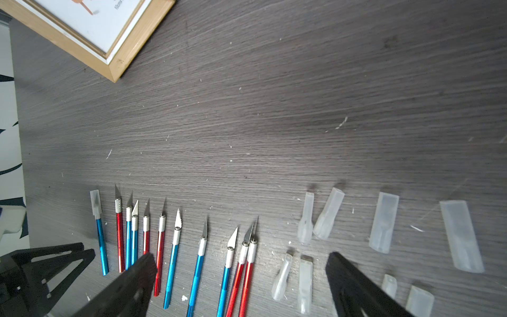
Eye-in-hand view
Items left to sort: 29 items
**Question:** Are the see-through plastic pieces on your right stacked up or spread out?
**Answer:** Spread out.

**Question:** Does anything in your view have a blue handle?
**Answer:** Yes, it does.

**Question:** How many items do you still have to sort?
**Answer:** I still have 29 items to sort.

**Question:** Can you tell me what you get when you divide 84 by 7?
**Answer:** It's 12.

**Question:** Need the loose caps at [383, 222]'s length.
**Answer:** 41 millimetres, roughly.

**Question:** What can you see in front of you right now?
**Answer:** I see a row of red and blue craft knives and several translucent plastic caps on a dark wood-grain surface, with the corner of a wooden frame at the top left.

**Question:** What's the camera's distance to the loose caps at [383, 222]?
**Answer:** The camera is 133 millimetres from the loose caps at [383, 222].

